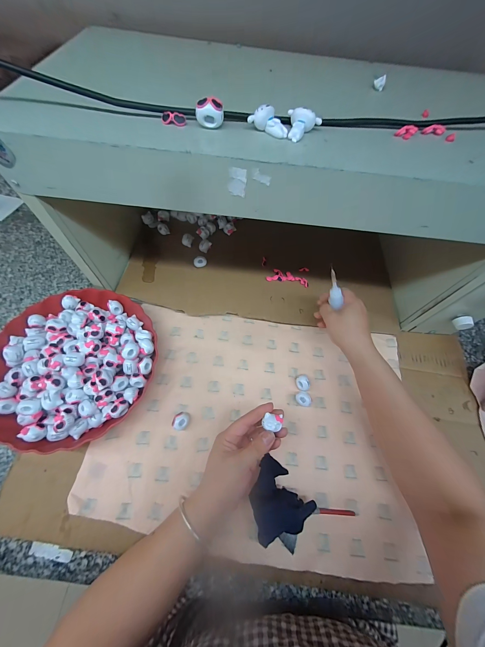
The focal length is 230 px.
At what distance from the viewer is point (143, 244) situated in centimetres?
49.7

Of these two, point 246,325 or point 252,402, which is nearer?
point 252,402

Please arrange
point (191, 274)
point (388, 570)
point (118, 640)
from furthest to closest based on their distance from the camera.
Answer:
1. point (191, 274)
2. point (388, 570)
3. point (118, 640)

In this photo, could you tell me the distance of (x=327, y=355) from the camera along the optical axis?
42.6cm

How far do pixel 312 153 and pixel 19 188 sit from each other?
30.1cm

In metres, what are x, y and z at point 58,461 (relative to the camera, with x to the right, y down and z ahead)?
(-0.258, 0.194, 0.327)

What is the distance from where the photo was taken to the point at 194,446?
0.35 meters

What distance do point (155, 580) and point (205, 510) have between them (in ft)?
0.26

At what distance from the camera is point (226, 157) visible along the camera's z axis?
0.679 ft

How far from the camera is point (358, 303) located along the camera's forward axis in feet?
1.14

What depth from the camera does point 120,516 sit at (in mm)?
307

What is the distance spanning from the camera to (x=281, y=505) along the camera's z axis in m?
0.31

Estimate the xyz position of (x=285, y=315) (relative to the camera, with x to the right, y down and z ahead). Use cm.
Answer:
(8.1, -1.5, 43.7)

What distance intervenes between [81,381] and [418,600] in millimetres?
507

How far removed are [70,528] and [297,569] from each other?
0.953 feet

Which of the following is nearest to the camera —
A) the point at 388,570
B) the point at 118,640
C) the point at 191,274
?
the point at 118,640

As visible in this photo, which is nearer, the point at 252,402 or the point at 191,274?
the point at 252,402

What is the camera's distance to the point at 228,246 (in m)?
0.50

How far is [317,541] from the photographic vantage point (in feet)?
1.00

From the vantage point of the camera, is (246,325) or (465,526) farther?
(246,325)

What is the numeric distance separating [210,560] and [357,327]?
0.36m

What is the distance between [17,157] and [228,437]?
1.188ft

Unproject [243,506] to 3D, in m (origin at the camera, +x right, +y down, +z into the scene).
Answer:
(0.001, 0.246, 0.314)
